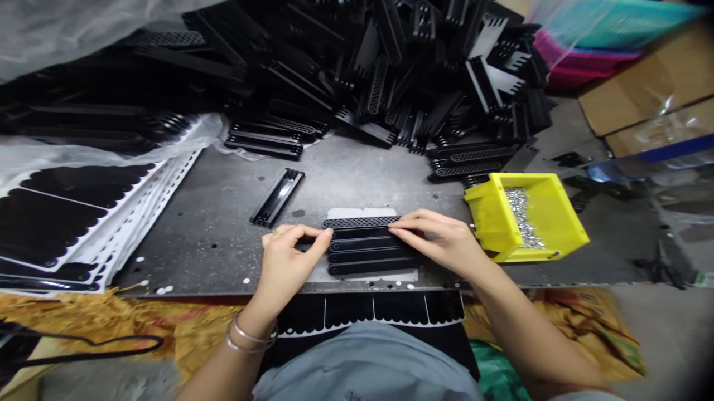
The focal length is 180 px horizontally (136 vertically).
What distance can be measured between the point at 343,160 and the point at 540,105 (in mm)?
415

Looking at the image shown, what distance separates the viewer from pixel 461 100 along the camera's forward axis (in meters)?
0.33

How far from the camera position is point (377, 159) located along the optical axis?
355 millimetres

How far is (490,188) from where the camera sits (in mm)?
279

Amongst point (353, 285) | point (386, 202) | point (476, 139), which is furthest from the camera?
point (476, 139)

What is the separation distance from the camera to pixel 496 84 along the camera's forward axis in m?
0.31

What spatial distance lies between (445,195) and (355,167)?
0.19 metres

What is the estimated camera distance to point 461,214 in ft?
1.08

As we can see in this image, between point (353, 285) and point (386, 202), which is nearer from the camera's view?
point (353, 285)

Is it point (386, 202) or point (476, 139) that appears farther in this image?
point (476, 139)

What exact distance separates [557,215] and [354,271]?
1.100 ft

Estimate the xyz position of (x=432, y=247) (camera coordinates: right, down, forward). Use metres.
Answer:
(0.104, 0.077, 0.224)

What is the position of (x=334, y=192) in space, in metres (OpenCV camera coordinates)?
(-0.028, -0.021, 0.320)

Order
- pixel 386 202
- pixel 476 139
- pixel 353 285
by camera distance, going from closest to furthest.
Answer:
pixel 353 285 < pixel 386 202 < pixel 476 139

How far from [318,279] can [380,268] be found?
97mm

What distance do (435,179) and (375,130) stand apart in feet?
0.56

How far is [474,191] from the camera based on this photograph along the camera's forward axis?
32.0 cm

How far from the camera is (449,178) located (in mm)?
350

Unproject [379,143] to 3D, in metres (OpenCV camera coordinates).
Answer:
(0.060, -0.160, 0.368)

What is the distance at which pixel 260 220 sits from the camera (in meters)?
0.28

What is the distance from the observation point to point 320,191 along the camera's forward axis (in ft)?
1.05

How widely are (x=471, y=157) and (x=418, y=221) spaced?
20.6 cm
